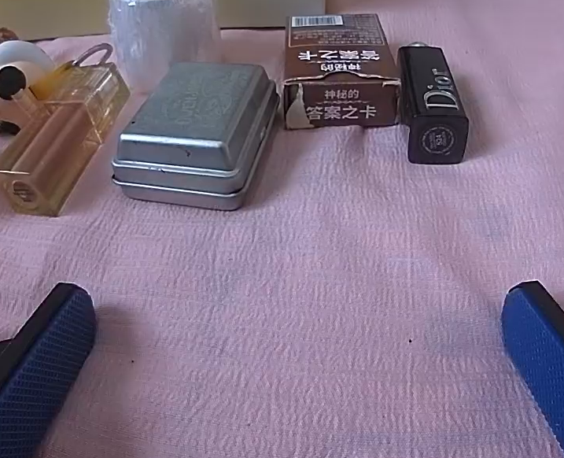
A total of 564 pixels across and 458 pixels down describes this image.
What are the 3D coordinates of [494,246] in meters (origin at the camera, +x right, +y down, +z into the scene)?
(0.056, 0.006, 0.119)

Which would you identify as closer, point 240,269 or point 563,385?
point 563,385

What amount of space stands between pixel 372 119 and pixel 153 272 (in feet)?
0.284

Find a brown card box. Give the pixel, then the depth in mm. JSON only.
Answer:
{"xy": [339, 71], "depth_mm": 152}

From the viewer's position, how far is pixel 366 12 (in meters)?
0.219

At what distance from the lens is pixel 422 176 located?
0.140 m

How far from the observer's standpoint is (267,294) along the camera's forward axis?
4.53 inches

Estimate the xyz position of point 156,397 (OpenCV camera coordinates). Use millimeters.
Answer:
(-27, 37, 98)

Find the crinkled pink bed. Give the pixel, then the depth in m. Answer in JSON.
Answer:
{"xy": [378, 323], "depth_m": 0.108}

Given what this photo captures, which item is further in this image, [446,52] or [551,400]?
[446,52]

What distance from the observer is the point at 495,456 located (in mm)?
83

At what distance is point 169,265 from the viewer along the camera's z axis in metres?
0.122

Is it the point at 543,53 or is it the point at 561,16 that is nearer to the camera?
the point at 543,53

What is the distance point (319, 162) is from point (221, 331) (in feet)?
0.207

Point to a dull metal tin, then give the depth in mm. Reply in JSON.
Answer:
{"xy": [193, 138], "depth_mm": 127}

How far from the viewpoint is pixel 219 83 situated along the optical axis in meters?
0.147

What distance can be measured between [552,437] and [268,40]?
188 mm

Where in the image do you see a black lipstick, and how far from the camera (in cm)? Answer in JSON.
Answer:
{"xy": [433, 102], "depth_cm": 13.9}

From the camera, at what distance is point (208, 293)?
0.116 m

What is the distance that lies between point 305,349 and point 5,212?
0.332 ft

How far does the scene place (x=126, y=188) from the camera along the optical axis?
0.447ft
